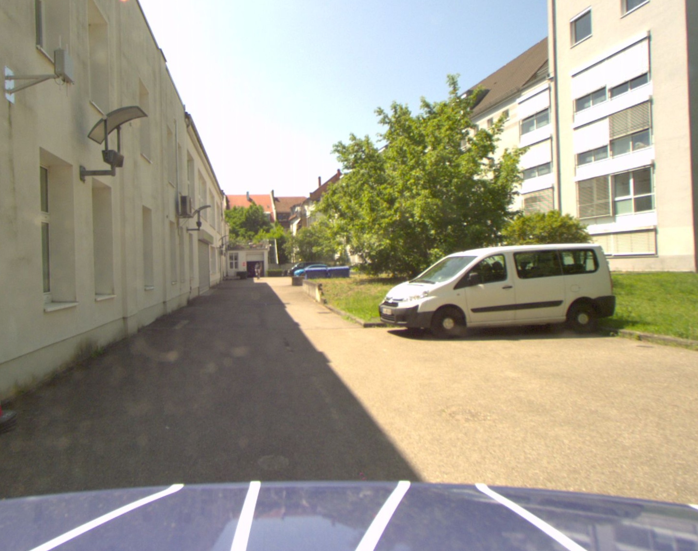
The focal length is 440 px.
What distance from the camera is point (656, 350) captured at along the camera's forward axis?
30.6 ft

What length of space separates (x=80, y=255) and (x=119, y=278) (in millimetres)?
2206

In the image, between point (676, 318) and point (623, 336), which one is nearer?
point (623, 336)

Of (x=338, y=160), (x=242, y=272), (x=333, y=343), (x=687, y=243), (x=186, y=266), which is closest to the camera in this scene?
(x=333, y=343)

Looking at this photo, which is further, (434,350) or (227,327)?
(227,327)

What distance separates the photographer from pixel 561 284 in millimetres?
10379

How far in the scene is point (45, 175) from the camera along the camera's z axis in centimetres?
615

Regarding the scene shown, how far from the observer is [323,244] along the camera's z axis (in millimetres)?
65799

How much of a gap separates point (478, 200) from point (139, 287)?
11903mm

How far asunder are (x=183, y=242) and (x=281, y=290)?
9785mm

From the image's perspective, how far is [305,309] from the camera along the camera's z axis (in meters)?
16.8

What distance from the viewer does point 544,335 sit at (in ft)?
36.0

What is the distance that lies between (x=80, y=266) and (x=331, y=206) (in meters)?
15.0

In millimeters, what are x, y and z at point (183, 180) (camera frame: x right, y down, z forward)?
(-7262, -4135, 17926)

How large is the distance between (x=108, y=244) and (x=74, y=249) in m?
1.88

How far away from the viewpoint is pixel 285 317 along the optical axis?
14.1 m

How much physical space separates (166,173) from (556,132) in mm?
24686

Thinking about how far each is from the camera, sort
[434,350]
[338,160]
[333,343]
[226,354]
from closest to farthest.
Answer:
[226,354], [434,350], [333,343], [338,160]

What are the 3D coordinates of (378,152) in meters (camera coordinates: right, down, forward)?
(1.21, -6.34, 23.26)

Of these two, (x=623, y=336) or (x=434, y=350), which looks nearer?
(x=434, y=350)

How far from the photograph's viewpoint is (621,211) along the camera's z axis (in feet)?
86.1

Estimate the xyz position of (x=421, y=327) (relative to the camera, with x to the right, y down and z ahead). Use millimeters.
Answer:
(1316, 1051, 9490)

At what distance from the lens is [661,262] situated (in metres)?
24.4
